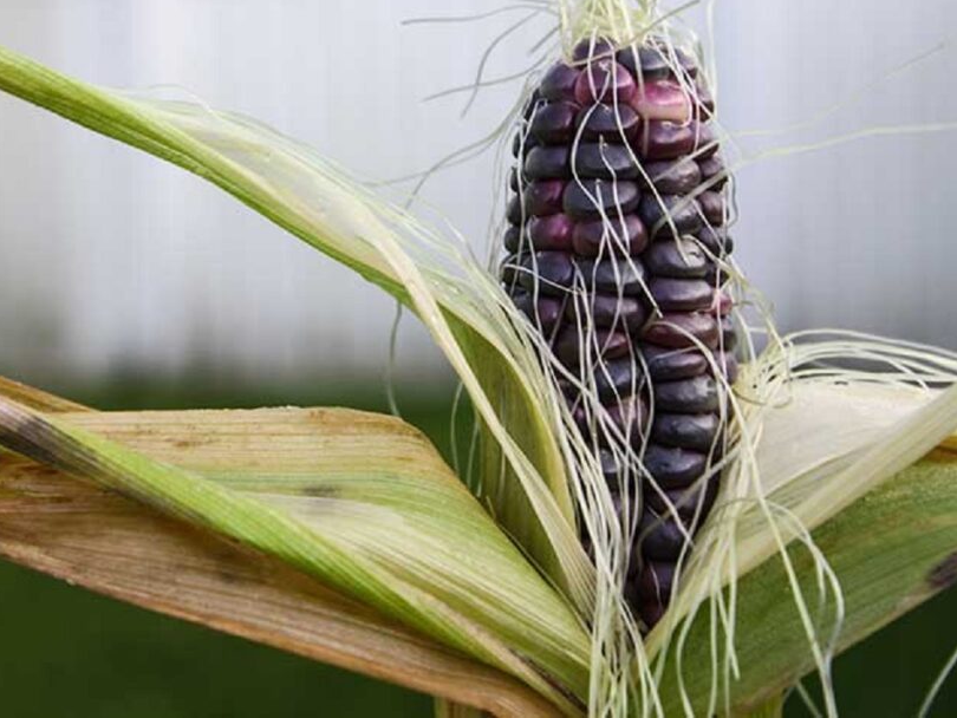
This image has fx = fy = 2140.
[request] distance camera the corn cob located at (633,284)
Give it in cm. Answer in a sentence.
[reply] The depth of the corn cob located at (633,284) is 31.4 centimetres.
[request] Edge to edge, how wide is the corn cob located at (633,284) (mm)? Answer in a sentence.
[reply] The corn cob located at (633,284) is approximately 32 millimetres in width.
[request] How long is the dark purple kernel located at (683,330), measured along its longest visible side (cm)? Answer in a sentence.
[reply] The estimate for the length of the dark purple kernel located at (683,330) is 1.2 centimetres.
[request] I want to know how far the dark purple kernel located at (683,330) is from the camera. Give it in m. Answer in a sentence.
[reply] The dark purple kernel located at (683,330) has a depth from the camera of 0.315 metres.
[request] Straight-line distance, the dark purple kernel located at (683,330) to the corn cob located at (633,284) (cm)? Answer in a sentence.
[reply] The real-world distance between the dark purple kernel located at (683,330) and the corn cob located at (633,284) is approximately 1.0 centimetres.
